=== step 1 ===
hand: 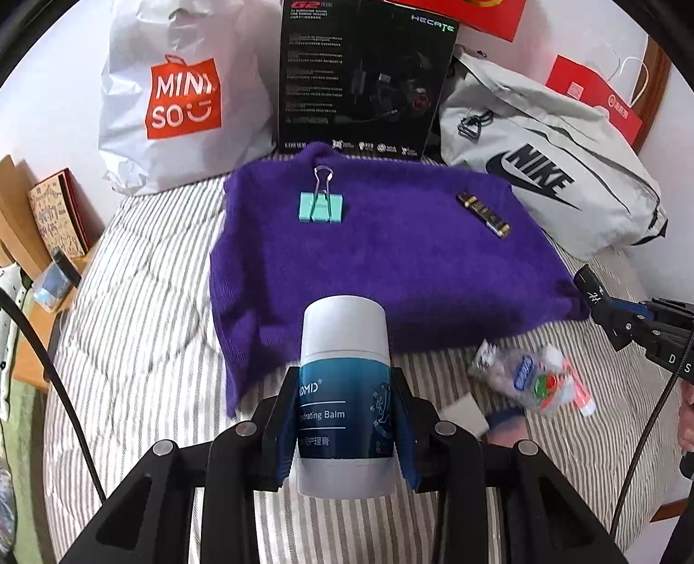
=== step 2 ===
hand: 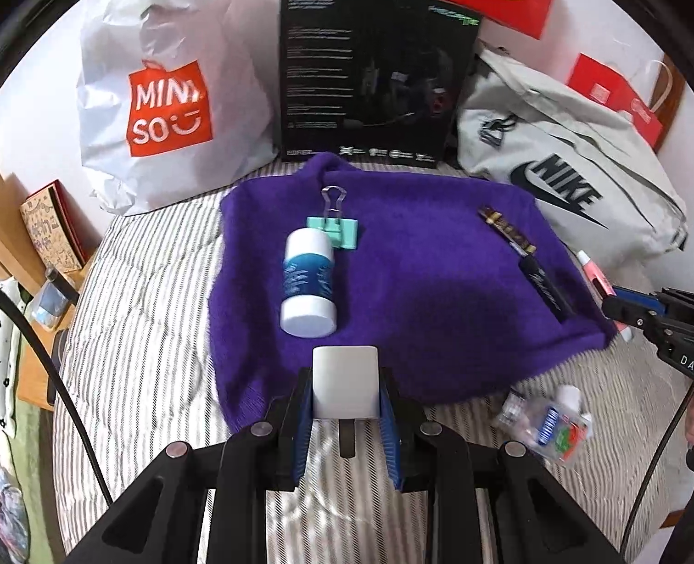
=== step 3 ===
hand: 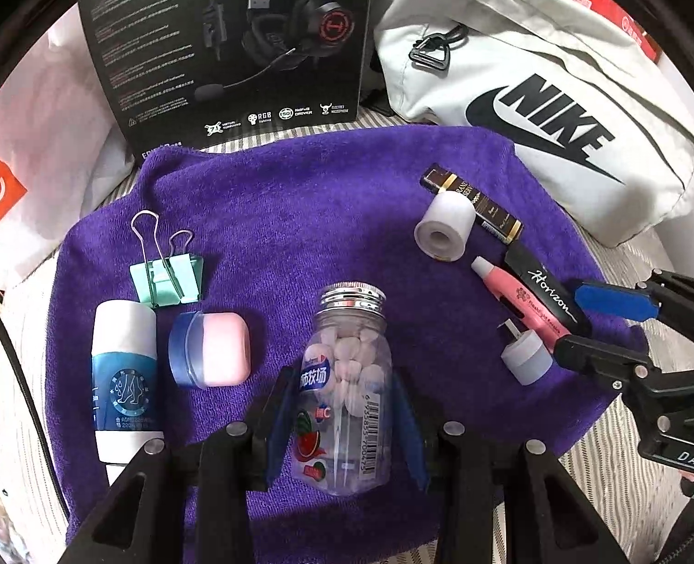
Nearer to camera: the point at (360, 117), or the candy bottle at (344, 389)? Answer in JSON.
{"value": "candy bottle at (344, 389)"}
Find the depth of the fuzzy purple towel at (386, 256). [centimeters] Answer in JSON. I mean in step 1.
{"value_cm": 25.8}
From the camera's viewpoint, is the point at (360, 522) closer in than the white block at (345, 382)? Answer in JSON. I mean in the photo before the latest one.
{"value": false}
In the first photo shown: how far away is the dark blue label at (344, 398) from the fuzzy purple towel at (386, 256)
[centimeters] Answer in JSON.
{"value_cm": 18.7}
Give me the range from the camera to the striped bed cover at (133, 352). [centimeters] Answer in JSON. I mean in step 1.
{"value_cm": 18.0}
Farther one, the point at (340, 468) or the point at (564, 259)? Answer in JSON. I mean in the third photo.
{"value": "point at (564, 259)"}
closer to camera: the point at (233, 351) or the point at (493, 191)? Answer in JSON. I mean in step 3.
{"value": "point at (233, 351)"}
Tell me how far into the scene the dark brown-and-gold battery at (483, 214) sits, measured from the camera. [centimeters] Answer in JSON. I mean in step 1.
{"value_cm": 31.1}
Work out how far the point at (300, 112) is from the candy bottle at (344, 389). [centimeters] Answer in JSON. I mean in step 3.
{"value_cm": 22.6}
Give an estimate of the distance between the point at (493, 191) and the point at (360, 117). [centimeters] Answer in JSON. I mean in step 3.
{"value_cm": 14.9}
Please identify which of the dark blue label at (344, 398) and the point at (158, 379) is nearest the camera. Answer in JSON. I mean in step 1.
{"value": "dark blue label at (344, 398)"}
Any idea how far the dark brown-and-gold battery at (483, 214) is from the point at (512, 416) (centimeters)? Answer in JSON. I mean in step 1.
{"value_cm": 23.9}
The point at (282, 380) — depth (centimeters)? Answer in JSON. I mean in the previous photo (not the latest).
{"value_cm": 16.9}
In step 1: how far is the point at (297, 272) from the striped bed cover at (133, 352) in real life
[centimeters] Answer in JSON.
{"value_cm": 16.0}
